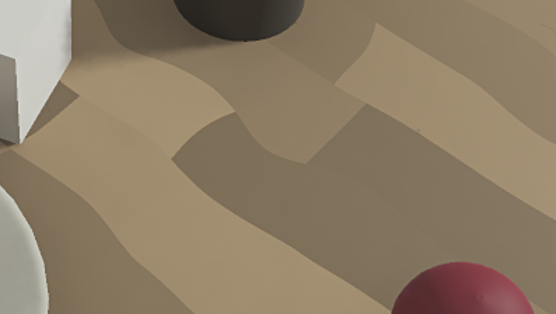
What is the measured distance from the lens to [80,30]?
624mm

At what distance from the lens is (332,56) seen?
2.074 ft

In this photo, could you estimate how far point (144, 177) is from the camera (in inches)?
22.62

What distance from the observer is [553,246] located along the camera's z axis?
578mm

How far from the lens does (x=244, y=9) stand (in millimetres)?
614
